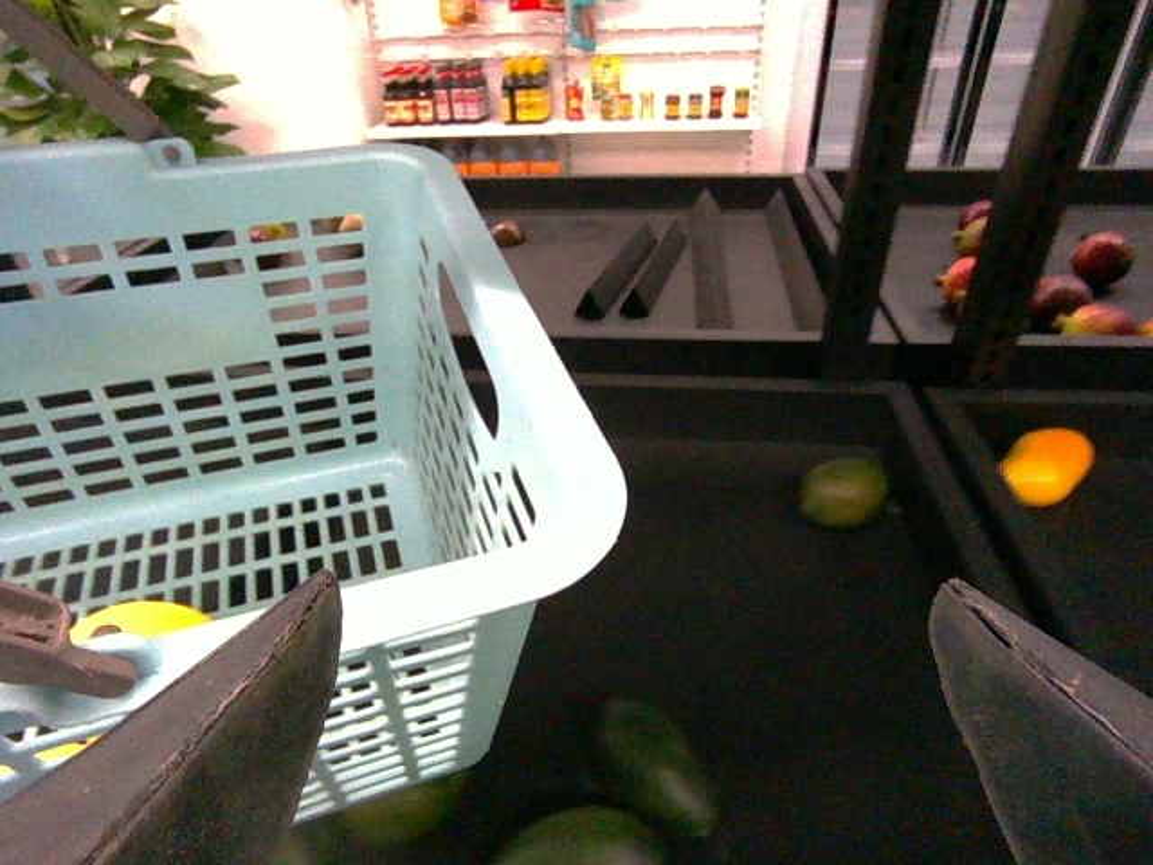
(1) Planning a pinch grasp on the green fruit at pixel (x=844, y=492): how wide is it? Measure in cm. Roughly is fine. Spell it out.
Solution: Nine centimetres
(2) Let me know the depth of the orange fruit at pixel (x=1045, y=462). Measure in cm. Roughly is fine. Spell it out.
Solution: Seventy-three centimetres
